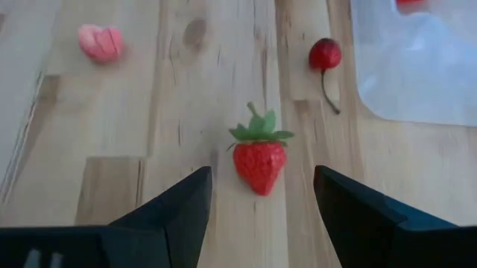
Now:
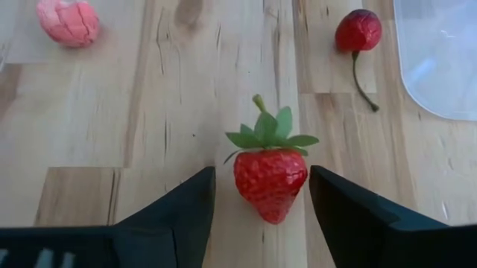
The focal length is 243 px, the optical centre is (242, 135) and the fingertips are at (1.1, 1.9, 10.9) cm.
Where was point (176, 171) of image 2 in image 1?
[188, 159]
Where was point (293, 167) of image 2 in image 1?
[276, 154]
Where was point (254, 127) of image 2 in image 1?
[248, 125]
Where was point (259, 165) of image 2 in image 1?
[252, 152]
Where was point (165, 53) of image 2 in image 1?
[176, 67]
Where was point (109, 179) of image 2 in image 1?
[135, 166]
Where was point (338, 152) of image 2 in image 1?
[310, 144]
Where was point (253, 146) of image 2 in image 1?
[247, 138]
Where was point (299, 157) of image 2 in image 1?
[280, 147]
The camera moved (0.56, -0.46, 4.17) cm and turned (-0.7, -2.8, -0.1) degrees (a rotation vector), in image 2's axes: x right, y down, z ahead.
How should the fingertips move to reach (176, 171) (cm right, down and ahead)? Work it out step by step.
Same point in image 1: (188, 159)
Lens distortion: small
Without the rotation = (188, 159) rotated by (0.7, 2.8, 0.1) degrees = (200, 156)
Disparity in x = 200 - 176 = 24 px
Pixels from centre = 200 - 242 = -42 px
Depth = (focal length * move right - pixels from centre * move ahead) / disparity = (243 * 0.56 - (-42) * 4.17) / 24 = (136.08 - (-175.14)) / 24 = 311.22 / 24 = 13.0 cm
Right of the camera = (x - centre x) * depth / focal length = (176 - 242) * 13.0 / 243 = -3.5 cm
Down from the camera = (y - centre y) * depth / focal length = (171 - 135) * 13.0 / 243 = 1.9 cm
Offset = (right, down, depth) - fingertips = (-3.5, 1.9, 13.0) - (1.1, 1.9, 10.9) = (-4.6, 0.0, 2.1) cm
Is that point where the fingertips would close? no
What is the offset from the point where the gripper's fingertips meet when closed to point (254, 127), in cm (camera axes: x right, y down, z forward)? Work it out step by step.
Same point in image 1: (248, 125)
Lens distortion: small
Without the rotation = (248, 125) rotated by (0.7, 2.8, 0.1) degrees = (260, 122)
Disparity in x = 260 - 254 = 6 px, too small to triangulate
Depth by eye: about 9.9 cm
Right of the camera = (x - centre x) * depth / focal length = (254 - 242) * 9.9 / 243 = 0.5 cm
Down from the camera = (y - centre y) * depth / focal length = (127 - 135) * 9.9 / 243 = -0.3 cm
Offset = (right, down, depth) - fingertips = (0.5, -0.3, 9.9) - (1.1, 1.9, 10.9) = (-0.6, -2.2, -1.0) cm
Is that point where the fingertips would close? no
